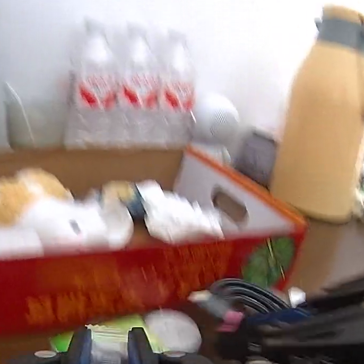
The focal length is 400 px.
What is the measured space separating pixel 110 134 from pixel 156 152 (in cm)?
8.3

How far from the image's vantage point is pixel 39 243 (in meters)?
0.293

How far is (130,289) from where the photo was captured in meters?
0.263

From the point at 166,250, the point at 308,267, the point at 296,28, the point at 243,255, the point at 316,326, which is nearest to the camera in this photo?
the point at 316,326

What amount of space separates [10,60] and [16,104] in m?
0.063

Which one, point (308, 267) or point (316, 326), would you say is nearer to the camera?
point (316, 326)

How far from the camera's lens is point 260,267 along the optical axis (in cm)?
32.1

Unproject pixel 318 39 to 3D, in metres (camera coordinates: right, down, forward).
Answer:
(0.206, -0.212, 0.535)

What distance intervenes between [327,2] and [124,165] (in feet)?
1.860

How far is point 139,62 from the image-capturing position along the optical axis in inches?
20.76

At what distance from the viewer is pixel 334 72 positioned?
0.514 m

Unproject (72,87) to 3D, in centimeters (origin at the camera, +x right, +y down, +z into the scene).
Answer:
(-13.8, -12.7, 49.9)

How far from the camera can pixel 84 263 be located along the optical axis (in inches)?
9.29

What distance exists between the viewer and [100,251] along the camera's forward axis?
9.33 inches

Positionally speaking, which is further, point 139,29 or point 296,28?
point 296,28

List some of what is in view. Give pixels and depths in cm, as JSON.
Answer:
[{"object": "red cardboard box", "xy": [91, 293], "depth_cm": 24.8}, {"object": "yellow thermos", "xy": [330, 118], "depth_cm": 52.4}]

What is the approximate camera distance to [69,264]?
0.757 ft

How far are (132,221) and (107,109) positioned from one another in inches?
7.18
